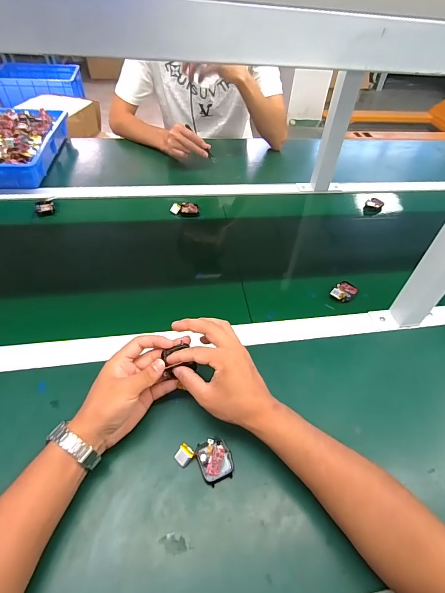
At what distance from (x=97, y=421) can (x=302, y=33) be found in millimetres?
411

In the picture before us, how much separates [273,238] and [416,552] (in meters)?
1.00

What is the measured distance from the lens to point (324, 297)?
0.58m

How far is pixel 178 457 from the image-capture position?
39.3 centimetres

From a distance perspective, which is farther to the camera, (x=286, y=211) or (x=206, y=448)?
(x=286, y=211)

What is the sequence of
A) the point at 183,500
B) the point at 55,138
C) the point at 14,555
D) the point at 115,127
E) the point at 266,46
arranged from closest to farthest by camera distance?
the point at 266,46
the point at 14,555
the point at 183,500
the point at 55,138
the point at 115,127

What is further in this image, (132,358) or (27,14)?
(132,358)

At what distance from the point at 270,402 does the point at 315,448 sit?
6.4 centimetres

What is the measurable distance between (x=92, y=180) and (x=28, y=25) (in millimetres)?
612

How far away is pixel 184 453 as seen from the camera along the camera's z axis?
0.39 metres

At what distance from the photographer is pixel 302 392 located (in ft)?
1.55

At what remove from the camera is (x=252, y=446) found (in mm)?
406

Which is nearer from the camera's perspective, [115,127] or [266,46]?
[266,46]

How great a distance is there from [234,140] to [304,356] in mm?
823

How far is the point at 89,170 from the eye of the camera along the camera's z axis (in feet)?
2.71

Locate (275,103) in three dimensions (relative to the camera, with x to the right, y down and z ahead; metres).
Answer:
(0.145, -0.524, 0.853)

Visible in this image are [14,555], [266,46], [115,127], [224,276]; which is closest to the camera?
[266,46]

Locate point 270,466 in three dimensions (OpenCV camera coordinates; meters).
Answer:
(0.059, 0.203, 0.393)

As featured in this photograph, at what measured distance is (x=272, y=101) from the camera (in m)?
0.85

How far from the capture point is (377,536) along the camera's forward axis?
300 millimetres

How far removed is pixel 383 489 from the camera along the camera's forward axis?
316 mm

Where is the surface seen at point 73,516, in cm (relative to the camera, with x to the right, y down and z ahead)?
(-15.3, 22.9, 35.5)

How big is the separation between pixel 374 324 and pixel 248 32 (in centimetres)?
45.2
